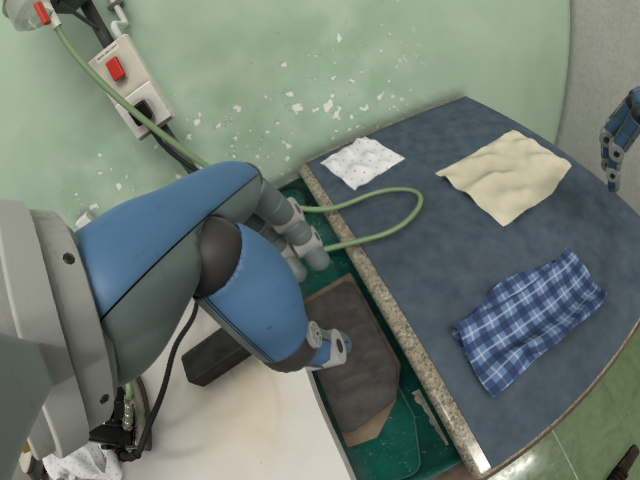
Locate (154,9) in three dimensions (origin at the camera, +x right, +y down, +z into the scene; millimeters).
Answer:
(-339, -472, 339)

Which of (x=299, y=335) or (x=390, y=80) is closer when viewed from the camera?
(x=299, y=335)

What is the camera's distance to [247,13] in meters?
0.423

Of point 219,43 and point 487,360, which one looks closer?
point 487,360

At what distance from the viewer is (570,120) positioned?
917 millimetres

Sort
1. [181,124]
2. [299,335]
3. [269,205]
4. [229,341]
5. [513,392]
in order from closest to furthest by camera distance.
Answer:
1. [299,335]
2. [269,205]
3. [513,392]
4. [229,341]
5. [181,124]

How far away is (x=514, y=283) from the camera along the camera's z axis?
1.135ft

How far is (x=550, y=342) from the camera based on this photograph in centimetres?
25.7

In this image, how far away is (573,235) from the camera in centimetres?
34.4

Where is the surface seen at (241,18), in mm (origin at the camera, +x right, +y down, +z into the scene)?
(-167, -470, 427)

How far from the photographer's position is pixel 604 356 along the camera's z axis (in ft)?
0.704

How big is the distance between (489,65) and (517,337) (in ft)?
2.910

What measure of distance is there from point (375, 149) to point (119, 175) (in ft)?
2.180

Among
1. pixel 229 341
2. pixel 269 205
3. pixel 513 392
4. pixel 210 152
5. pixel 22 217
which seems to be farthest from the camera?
pixel 210 152

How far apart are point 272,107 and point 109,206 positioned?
1.696ft

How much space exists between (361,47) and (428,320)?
628 mm

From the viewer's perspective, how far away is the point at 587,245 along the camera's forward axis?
0.321m

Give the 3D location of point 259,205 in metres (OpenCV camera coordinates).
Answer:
(-0.047, -0.027, 0.208)

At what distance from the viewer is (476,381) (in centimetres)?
28.7

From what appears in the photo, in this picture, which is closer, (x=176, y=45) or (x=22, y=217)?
(x=22, y=217)

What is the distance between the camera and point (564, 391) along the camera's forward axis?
0.727ft

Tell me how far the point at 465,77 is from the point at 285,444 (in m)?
1.049

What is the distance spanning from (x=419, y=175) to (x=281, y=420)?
1.753 feet
